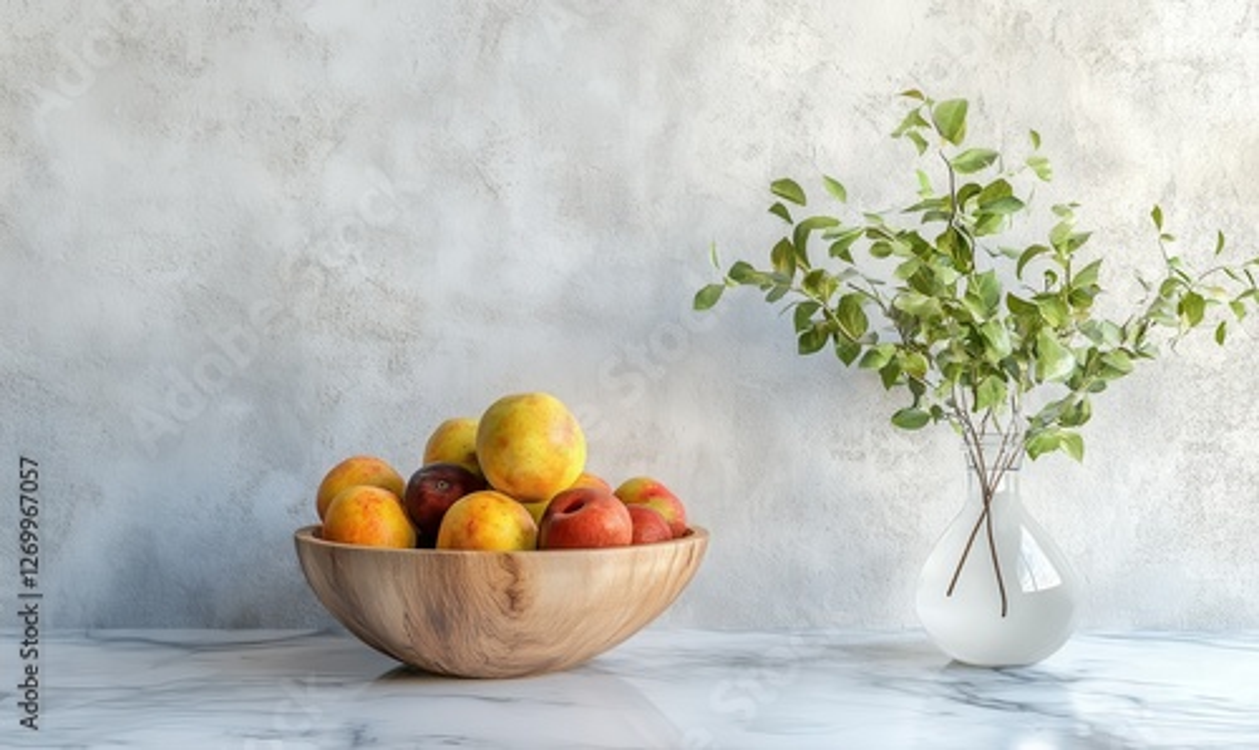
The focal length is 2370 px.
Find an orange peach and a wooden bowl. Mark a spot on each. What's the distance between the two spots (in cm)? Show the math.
Orange peach: pixel (530, 446), depth ≈ 161.3 cm
Wooden bowl: pixel (497, 602), depth ≈ 153.9 cm
Offset in the image plane ≈ 10.1 cm
Depth offset = 161.3 - 153.9 = 7.4 cm
Distance = √(offset in the image plane² + depth offset²) = √(10.1² + 7.4²) = 12.5 cm
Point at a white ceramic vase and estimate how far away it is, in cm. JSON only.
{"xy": [995, 575], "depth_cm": 165.7}
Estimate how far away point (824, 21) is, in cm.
180.7
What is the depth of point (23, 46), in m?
1.78
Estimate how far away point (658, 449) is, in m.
1.81
